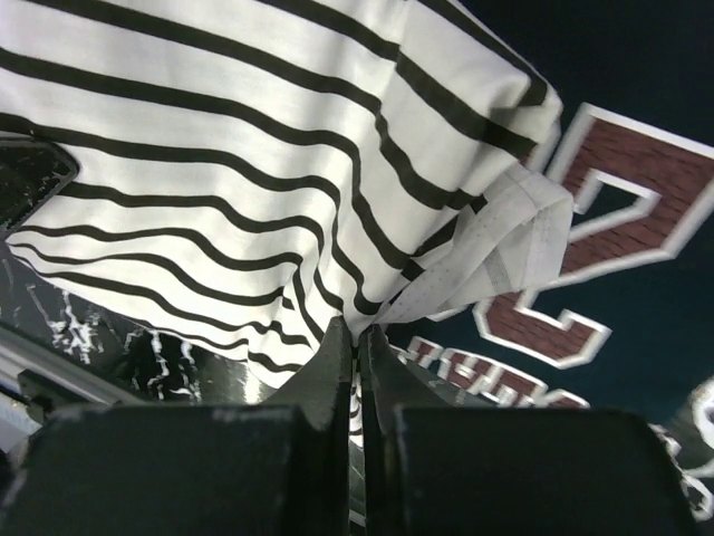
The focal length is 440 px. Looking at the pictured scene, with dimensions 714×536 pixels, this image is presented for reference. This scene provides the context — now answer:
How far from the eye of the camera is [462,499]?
3.0cm

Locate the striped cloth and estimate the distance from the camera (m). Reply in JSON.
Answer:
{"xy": [224, 168], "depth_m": 0.157}

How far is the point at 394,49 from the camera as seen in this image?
0.112 m

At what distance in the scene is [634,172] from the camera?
0.161m

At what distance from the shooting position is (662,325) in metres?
0.185

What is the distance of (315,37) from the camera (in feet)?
0.395

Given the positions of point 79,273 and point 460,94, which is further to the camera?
point 79,273

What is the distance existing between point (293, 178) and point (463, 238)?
6.3 centimetres

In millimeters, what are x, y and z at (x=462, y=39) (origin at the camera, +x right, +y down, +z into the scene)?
(23, -53, 99)

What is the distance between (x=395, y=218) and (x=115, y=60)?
0.316ft

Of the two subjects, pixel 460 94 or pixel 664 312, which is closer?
pixel 460 94

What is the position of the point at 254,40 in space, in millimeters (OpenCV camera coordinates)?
(-31, -67, 126)

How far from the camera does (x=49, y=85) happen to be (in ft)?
0.434

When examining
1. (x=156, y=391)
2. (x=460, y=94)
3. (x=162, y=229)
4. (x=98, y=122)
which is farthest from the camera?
(x=156, y=391)

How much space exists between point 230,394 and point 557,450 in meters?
0.352

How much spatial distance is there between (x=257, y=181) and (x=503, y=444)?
143 mm

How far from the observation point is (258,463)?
0.032 metres

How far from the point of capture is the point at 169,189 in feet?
0.533
